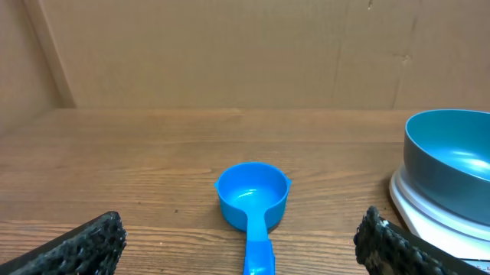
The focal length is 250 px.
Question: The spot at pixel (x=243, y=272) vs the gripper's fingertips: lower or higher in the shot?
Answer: lower

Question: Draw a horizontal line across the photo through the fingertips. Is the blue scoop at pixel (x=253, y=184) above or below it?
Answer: above

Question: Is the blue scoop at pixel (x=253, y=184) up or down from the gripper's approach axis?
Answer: down

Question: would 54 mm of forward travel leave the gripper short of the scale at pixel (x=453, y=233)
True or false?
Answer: true

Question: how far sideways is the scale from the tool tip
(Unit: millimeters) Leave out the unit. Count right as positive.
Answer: 220

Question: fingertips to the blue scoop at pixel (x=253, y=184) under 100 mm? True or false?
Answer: false

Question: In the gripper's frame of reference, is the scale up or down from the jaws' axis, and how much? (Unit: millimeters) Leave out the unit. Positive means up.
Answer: -133

